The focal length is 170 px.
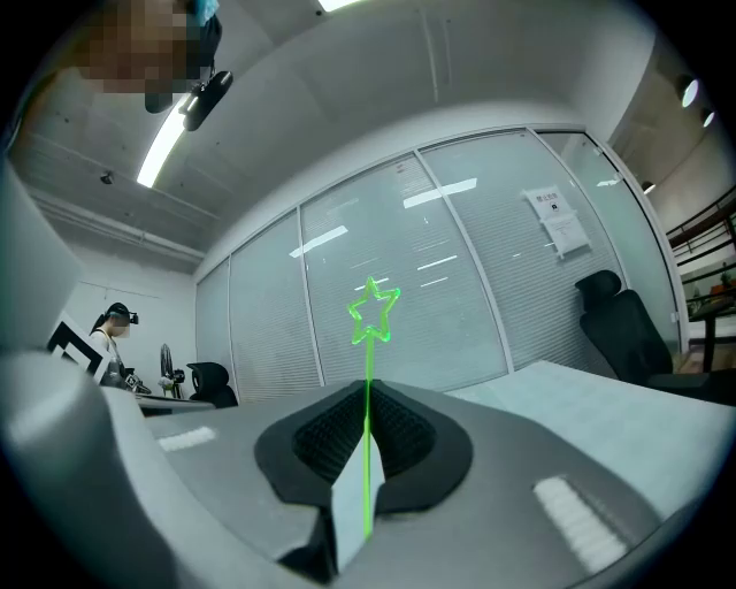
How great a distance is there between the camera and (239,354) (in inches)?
57.12

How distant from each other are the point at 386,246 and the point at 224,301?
6.247 ft

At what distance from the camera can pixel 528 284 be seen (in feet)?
2.50

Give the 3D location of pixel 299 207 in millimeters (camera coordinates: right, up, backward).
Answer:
(-615, 799, -1443)

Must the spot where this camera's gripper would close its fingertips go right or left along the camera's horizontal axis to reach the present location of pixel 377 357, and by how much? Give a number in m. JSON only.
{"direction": "right", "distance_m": 0.072}

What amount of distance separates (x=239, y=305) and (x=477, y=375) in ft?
6.75

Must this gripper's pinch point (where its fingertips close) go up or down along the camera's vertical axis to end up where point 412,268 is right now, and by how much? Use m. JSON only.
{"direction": "up", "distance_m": 0.208}

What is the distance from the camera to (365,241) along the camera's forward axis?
1.15 meters

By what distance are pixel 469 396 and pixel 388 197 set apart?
130.5 centimetres

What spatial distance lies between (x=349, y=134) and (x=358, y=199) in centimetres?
99.7

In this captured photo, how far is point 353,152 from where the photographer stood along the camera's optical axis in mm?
1371

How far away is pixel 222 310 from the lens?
1.68m

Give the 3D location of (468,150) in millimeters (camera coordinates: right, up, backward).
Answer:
(785, 1114, -996)

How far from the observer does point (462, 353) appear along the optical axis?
829 mm

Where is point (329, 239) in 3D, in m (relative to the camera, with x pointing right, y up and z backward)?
(-0.280, 0.413, -1.262)

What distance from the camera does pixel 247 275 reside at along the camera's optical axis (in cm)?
157.5

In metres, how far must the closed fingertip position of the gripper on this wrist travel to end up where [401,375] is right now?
0.93

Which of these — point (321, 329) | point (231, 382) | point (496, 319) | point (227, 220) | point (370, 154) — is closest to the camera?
point (496, 319)

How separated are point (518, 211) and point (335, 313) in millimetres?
1366

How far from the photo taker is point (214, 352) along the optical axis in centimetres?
165.2

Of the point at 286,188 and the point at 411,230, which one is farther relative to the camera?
the point at 286,188

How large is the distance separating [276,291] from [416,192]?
52.35 inches

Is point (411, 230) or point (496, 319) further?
point (411, 230)

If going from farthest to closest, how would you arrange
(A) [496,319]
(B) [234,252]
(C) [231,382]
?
(B) [234,252], (C) [231,382], (A) [496,319]

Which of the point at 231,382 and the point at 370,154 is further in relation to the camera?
the point at 231,382

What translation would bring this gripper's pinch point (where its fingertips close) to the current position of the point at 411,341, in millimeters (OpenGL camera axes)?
(255, -206, -831)

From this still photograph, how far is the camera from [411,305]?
97.2 cm
